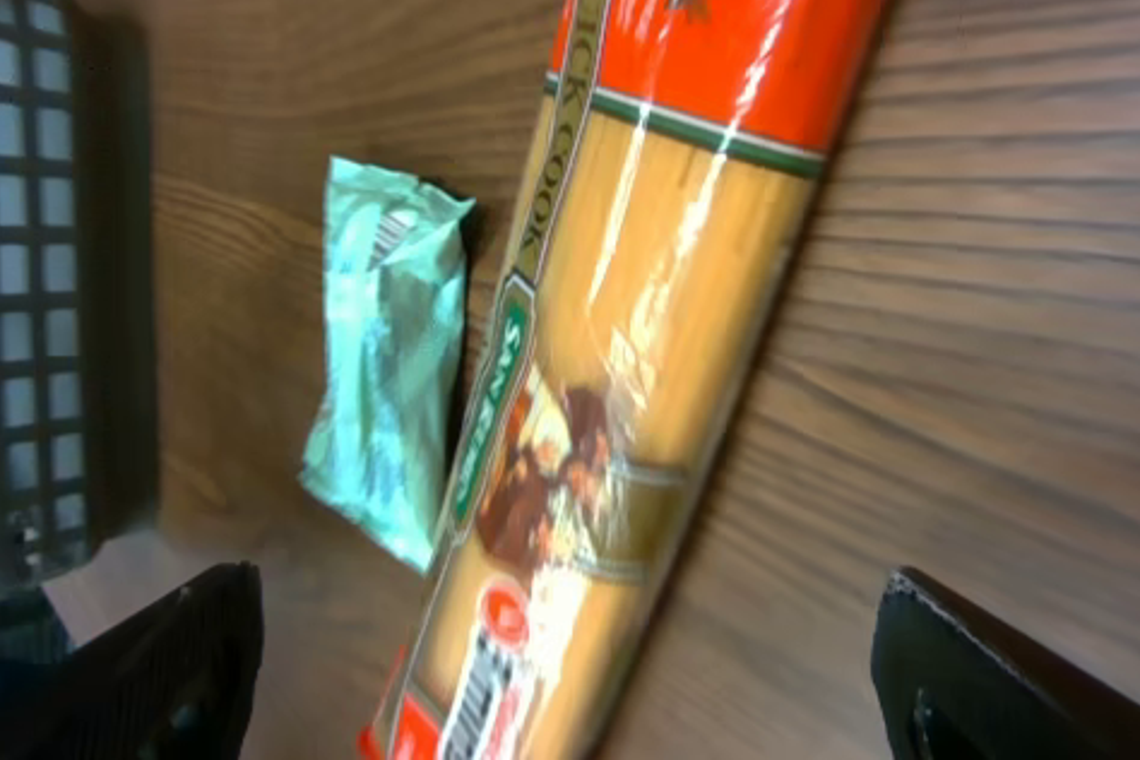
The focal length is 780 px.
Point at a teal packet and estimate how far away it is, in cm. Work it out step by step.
Location: (393, 294)
Endpoints: (370, 535), (402, 173)
Size in pixels = sqrt((402 - 370)^2 + (535 - 173)^2) = 363 px
Real size: about 12.7 cm
Depth = focal length * real size / size in pixels = 780 * 12.7 / 363 = 27.3 cm
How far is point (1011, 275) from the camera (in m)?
0.16
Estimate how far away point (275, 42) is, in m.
0.35
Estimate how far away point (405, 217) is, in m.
0.25
